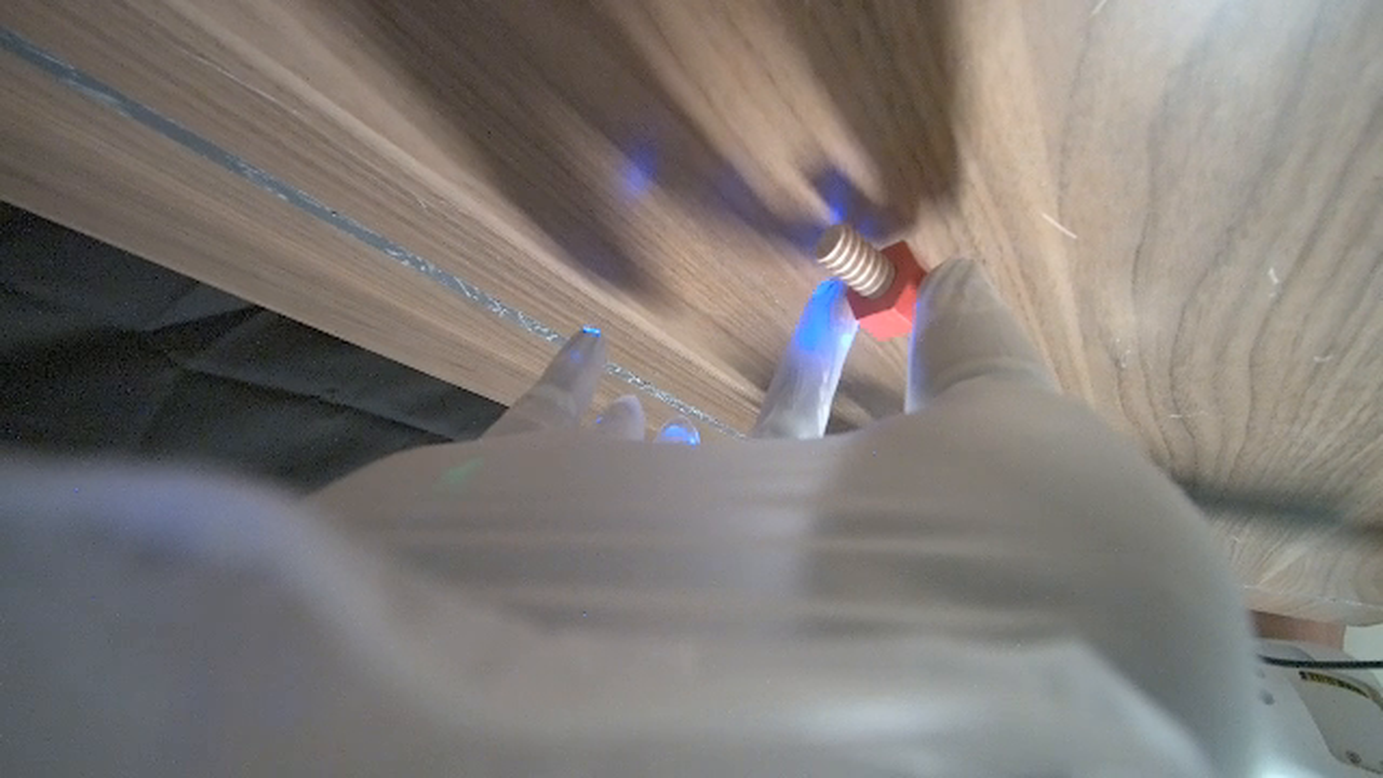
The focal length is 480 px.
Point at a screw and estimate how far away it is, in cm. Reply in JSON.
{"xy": [848, 256], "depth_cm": 12.0}
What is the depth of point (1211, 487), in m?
0.282
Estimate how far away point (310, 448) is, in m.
0.416
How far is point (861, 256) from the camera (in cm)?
12.1
